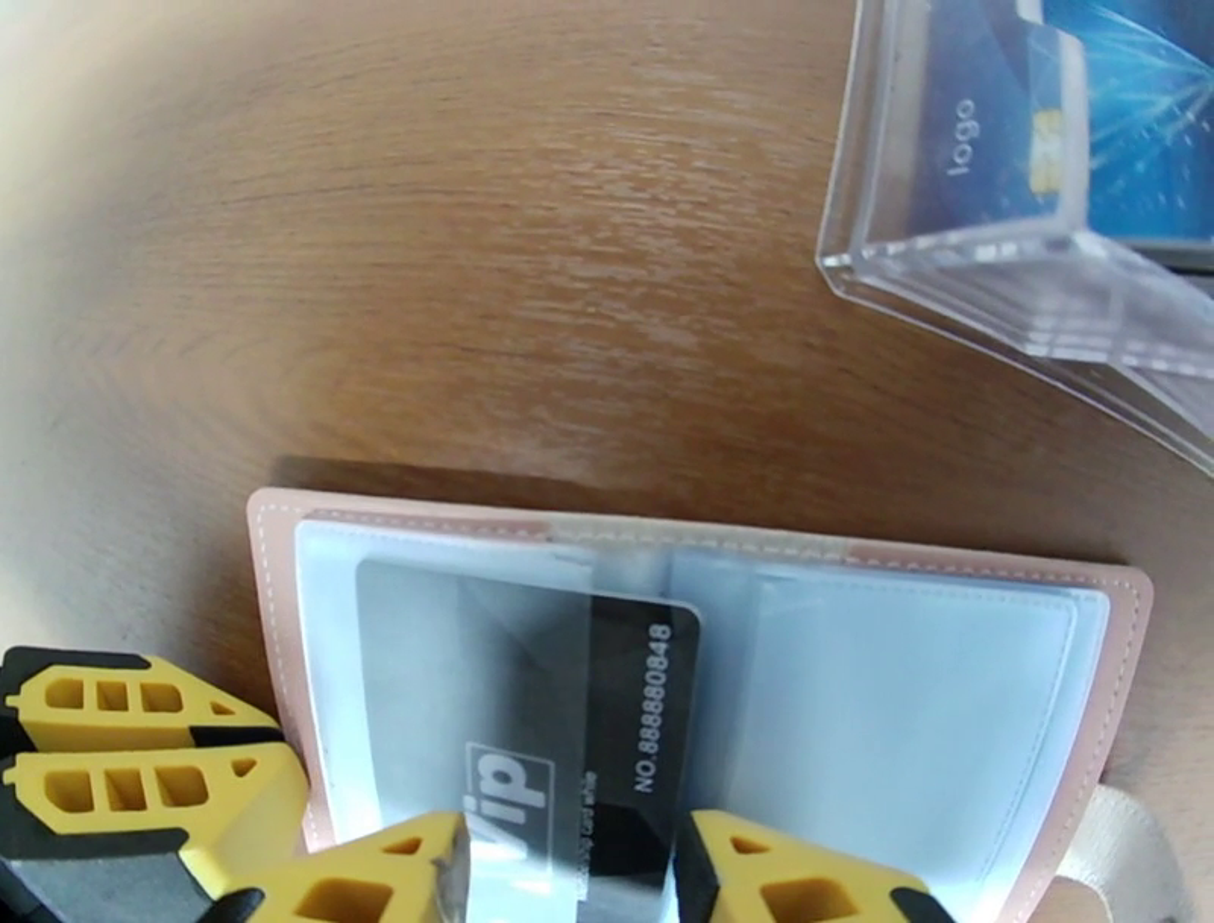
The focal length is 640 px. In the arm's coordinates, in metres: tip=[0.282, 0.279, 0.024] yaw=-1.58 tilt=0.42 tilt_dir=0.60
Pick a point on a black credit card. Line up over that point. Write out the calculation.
Black credit card: pixel (638, 714)
Going straight down, the gripper lands at: (615, 808)
Offset right in the picture ≈ 0.004 m
Offset up in the picture ≈ 0.017 m
Picture right, in the arm's axes = (cos(yaw), sin(yaw)) = (cos(-1.58), sin(-1.58)) = (-0.009, -1.000)
Picture up, in the arm's axes = (-sin(yaw), cos(yaw)) = (1.000, -0.009)
Move = offset right × picture right + offset up × picture up = 0.004 × (-0.009, -1.000) + 0.017 × (1.000, -0.009) = (0.017, -0.004) m
Goal = tip + move = (0.282, 0.279) + (0.017, -0.004) = (0.299, 0.275) m
Length of the move = √(0.017² + (-0.004)²) = 0.017 m
Lined up to begin with (within 0.02 m)? 0.017 < 0.02, so yes
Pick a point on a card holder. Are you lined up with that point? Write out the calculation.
Card holder: pixel (273, 607)
Going straight down, the gripper lands at: (615, 808)
Offset right in the picture ≈ -0.067 m
Offset up in the picture ≈ 0.026 m
Picture right, in the arm's axes = (cos(yaw), sin(yaw)) = (cos(-1.58), sin(-1.58)) = (-0.009, -1.000)
Picture up, in the arm's axes = (-sin(yaw), cos(yaw)) = (1.000, -0.009)
Move = offset right × picture right + offset up × picture up = -0.067 × (-0.009, -1.000) + 0.026 × (1.000, -0.009) = (0.027, 0.067) m
Goal = tip + move = (0.282, 0.279) + (0.027, 0.067) = (0.309, 0.346) m
Length of the move = √(0.027² + 0.067²) = 0.072 m
Lined up (within 0.02 m)? 0.072 ≥ 0.02, so no
